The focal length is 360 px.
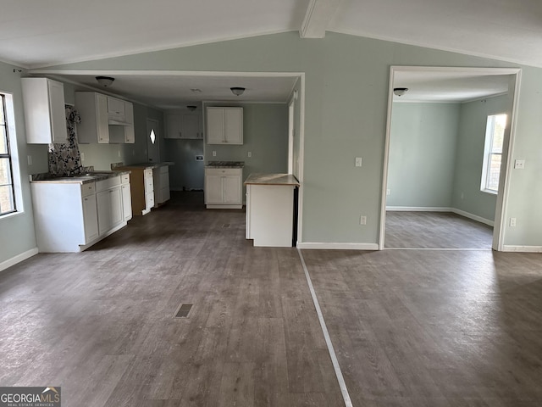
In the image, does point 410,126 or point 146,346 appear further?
point 410,126

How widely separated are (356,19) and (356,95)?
879mm

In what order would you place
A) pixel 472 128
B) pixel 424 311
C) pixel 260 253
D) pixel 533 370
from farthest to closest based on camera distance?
pixel 472 128 > pixel 260 253 > pixel 424 311 > pixel 533 370

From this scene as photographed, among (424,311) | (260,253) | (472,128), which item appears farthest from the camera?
(472,128)

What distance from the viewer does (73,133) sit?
5289 millimetres

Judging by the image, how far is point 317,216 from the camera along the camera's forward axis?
4742mm

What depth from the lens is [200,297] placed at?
10.7 feet

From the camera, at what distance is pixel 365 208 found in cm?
472

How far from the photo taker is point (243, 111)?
25.7 feet

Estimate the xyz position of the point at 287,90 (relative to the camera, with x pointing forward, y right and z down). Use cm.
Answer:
(611, 28, -190)

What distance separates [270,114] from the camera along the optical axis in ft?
26.0

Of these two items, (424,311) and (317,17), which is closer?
(424,311)

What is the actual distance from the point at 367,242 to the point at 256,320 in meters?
2.45

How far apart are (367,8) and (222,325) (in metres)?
3.19

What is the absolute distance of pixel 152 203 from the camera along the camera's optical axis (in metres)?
7.39

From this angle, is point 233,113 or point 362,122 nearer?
point 362,122

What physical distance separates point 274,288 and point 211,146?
5.18 meters

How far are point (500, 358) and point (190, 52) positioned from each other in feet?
14.1

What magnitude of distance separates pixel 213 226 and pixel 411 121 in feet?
15.2

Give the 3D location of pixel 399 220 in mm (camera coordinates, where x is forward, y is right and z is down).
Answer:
(6844, 2412, 310)

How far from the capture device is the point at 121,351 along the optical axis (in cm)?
238

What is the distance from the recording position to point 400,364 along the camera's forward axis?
2283 millimetres

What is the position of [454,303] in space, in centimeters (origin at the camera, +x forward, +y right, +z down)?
(317, 160, 87)
